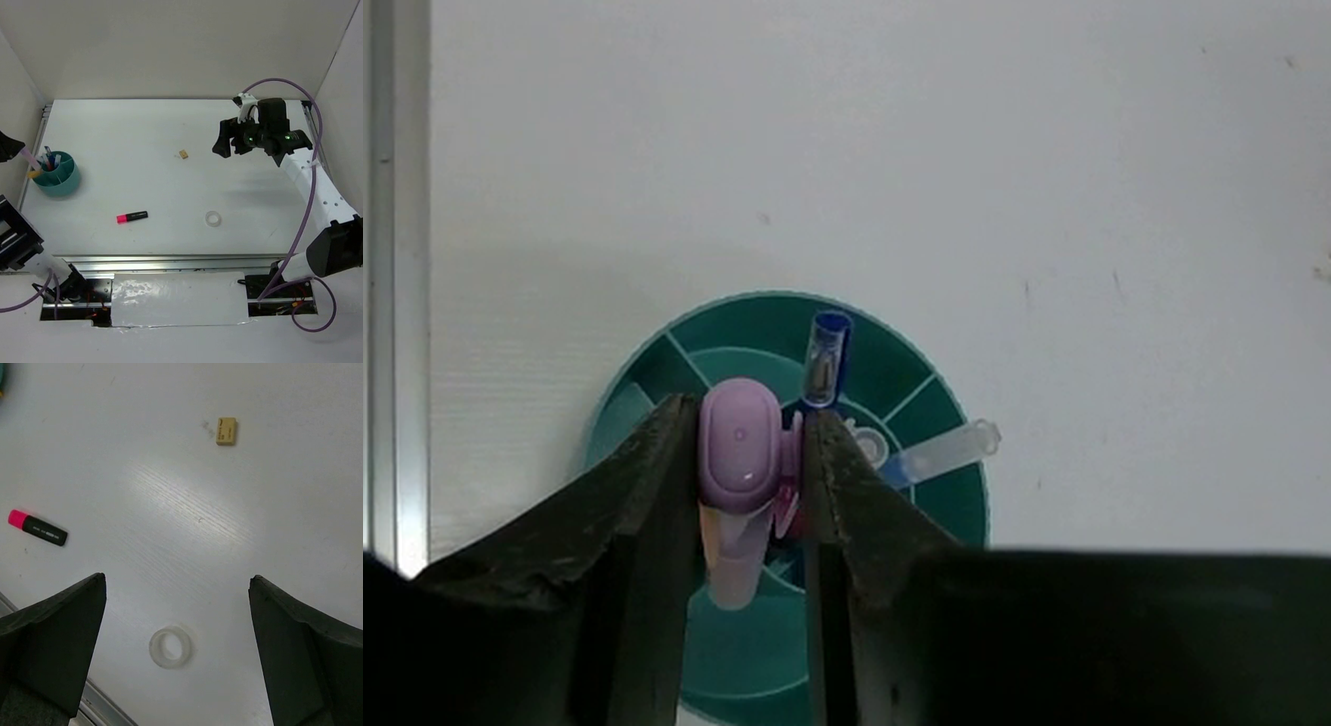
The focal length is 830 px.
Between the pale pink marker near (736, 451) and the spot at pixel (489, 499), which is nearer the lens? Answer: The pale pink marker near (736, 451).
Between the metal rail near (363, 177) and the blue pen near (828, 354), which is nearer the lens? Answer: The blue pen.
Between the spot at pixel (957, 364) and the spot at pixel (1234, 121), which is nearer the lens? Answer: The spot at pixel (957, 364).
